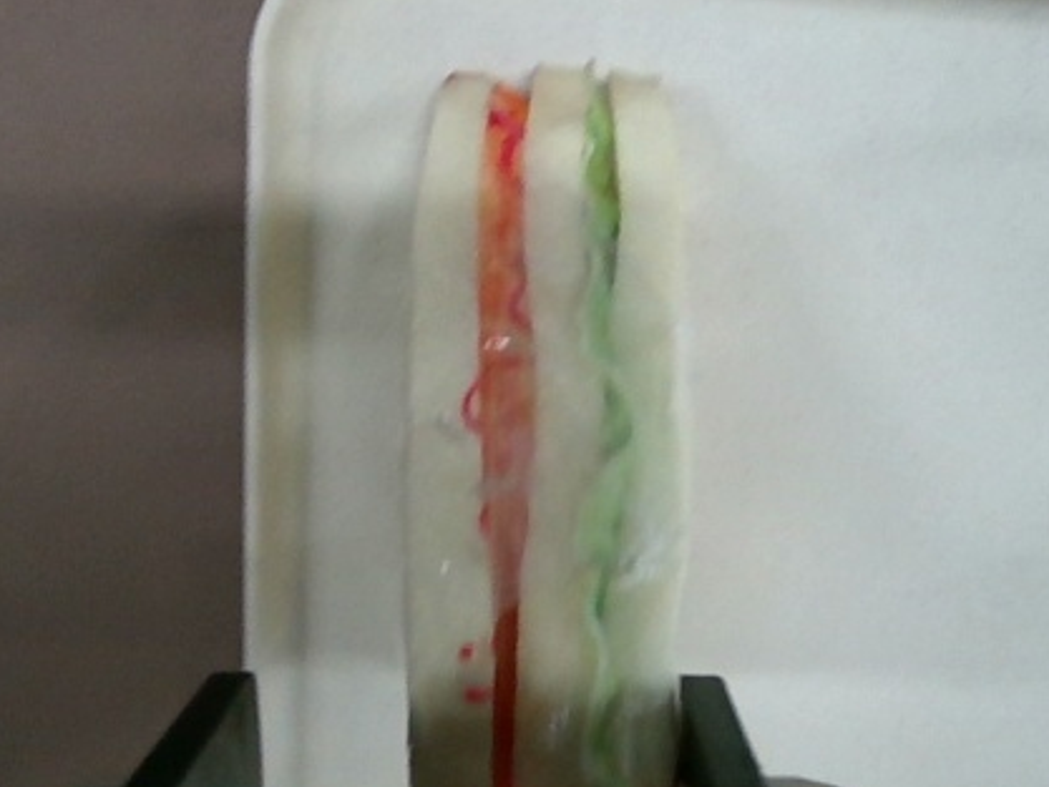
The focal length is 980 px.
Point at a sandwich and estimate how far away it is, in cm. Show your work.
Position in the image: (539, 458)
Edges: (406, 489), (685, 489)
Size in the image = 685 - 406 = 279 px
True size ≈ 4.0 cm
Depth = focal length · true size / size in the image = 980 · 4.0 / 279 = 14.1 cm
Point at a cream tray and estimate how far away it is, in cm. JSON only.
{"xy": [992, 408], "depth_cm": 22.9}
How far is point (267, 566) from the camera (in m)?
0.245
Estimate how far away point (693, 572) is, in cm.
24.2
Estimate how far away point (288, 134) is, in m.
0.216
